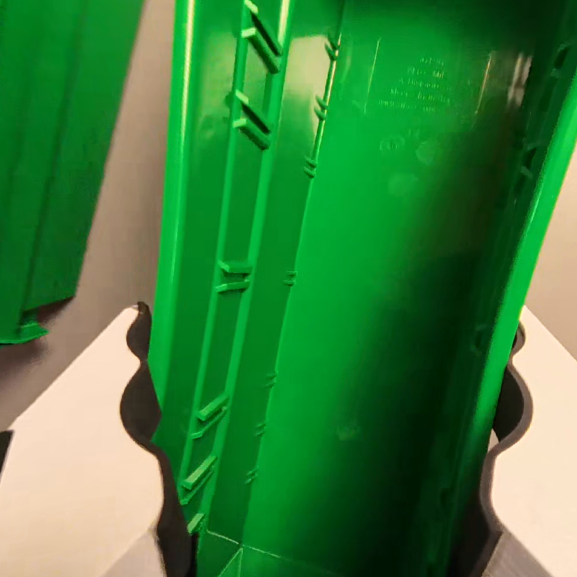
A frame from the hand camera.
Of the surface at (120,131) and the surface at (269,507), the lower depth value goes to the surface at (269,507).
Between the surface at (388,62) and the surface at (113,182), the one that comes first in depth is the surface at (388,62).
In camera coordinates, the surface at (489,263) has a depth of 148 mm.
Between the surface at (543,165) and the surface at (343,426), the one closer to the camera is the surface at (543,165).
The surface at (489,263) and the surface at (120,131) are 246 mm apart.
Measured in 3D, the distance from the surface at (388,62) to the surface at (543,165) is 110 mm.
